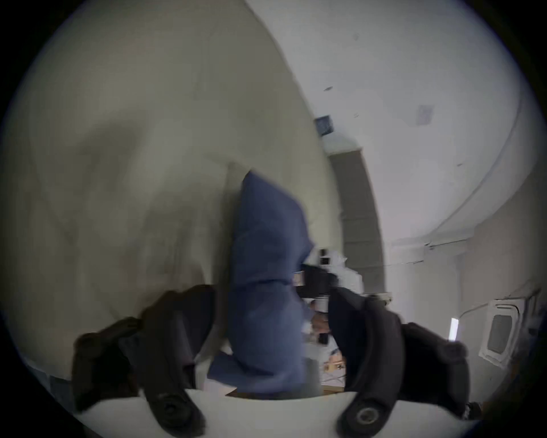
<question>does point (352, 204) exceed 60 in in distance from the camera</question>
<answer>Nope.</answer>
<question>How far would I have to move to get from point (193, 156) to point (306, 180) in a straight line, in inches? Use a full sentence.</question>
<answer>Measured point to point, point (193, 156) and point (306, 180) are 14.1 in apart.</answer>
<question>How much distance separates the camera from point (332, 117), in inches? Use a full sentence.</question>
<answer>Seen from the camera, point (332, 117) lies at a depth of 39.7 in.</answer>
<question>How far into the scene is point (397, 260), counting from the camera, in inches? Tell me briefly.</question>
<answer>Measured from the camera, point (397, 260) is 159.0 in away.</answer>
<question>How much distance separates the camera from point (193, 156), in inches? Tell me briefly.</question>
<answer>Point (193, 156) sits 4.3 in from the camera.</answer>
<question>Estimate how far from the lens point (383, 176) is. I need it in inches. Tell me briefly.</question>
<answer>The picture puts point (383, 176) at a depth of 59.9 in.</answer>
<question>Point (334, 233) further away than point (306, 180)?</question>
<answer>Yep.</answer>
